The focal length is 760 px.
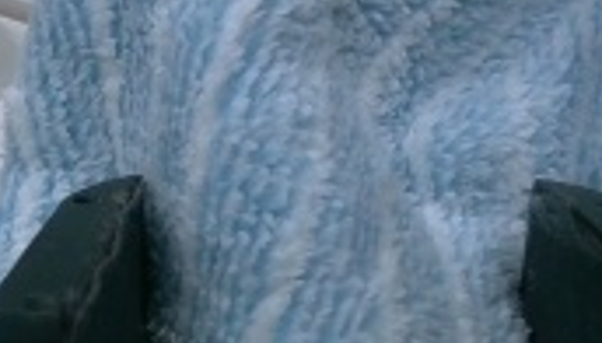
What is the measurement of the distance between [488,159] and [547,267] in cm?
2.1

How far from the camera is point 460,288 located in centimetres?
9.6

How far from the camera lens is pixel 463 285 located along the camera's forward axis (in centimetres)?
9.6

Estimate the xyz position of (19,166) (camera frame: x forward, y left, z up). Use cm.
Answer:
(10.6, 4.0, 0.1)

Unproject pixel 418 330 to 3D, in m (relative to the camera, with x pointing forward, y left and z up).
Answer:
(0.087, -0.013, -0.018)

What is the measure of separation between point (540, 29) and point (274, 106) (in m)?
0.05

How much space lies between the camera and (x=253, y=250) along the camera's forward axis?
85 mm

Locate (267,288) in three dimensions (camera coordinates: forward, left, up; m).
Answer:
(0.084, 0.004, -0.013)

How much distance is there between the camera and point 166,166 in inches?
3.68

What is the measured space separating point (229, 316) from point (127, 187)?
0.072 ft

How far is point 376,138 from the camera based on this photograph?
101 millimetres

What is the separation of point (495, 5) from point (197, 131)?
4.8cm

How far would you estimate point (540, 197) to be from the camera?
0.312ft

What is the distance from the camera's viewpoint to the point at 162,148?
9.4 centimetres

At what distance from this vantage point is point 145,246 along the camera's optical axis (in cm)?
9.2

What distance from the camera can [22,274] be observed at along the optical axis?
7.1 centimetres

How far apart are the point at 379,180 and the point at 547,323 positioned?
2.6 centimetres

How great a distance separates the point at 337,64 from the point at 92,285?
0.143ft
